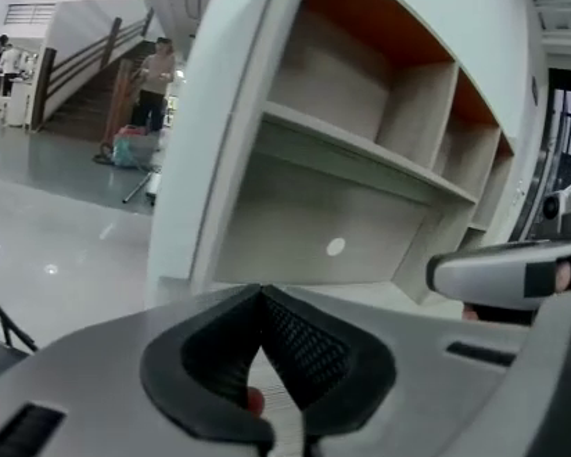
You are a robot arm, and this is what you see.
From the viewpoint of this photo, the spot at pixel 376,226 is 0.535 m away.
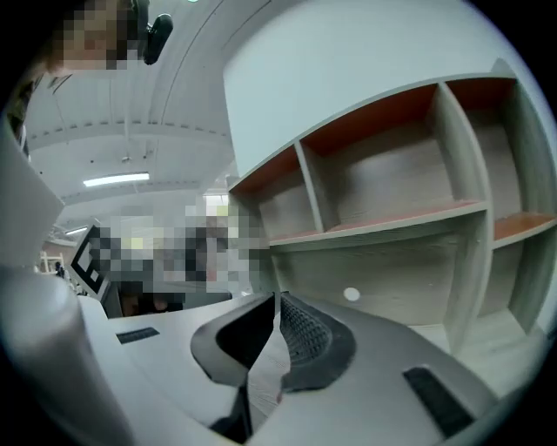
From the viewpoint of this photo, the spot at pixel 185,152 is 1.921 m away.
